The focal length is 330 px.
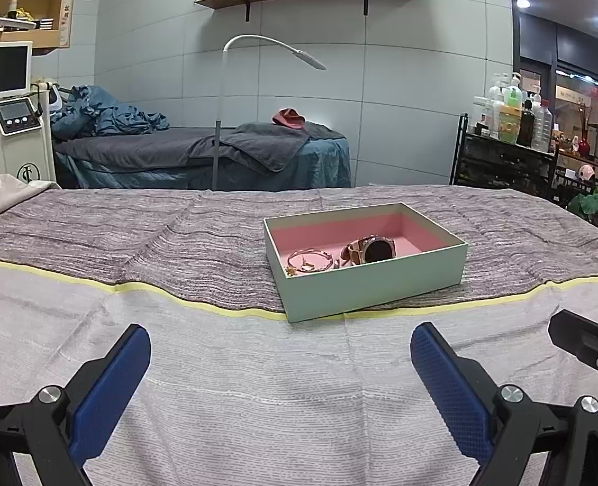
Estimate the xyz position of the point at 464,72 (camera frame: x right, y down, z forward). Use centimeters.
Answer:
(77.5, -77.2, 120.7)

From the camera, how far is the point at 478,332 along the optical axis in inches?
9.96

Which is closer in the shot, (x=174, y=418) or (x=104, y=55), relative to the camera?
(x=174, y=418)

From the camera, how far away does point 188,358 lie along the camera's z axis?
0.232 m

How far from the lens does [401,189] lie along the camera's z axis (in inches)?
25.09

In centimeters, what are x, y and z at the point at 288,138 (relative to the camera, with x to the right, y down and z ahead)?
(-3.4, -35.2, 105.5)

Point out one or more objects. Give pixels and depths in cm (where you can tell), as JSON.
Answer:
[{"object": "white machine", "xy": [11, 122], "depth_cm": 89.0}, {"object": "thin bracelet", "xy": [309, 259]}, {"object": "rose-gold watch", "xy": [373, 250], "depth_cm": 36.2}, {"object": "floor lamp", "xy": [310, 60], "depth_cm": 113.9}, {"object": "pale green box", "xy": [377, 285], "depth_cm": 29.9}]

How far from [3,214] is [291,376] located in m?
0.628

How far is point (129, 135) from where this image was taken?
1596mm

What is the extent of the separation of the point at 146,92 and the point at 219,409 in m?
2.381

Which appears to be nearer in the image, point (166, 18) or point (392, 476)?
point (392, 476)

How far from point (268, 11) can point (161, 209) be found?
151.9 cm

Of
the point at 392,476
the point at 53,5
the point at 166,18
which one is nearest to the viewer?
the point at 392,476

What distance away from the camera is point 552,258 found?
1.159 feet

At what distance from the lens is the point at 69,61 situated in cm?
188.8

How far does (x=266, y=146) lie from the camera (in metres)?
1.024

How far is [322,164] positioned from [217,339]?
0.942 metres

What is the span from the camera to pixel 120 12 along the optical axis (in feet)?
5.984
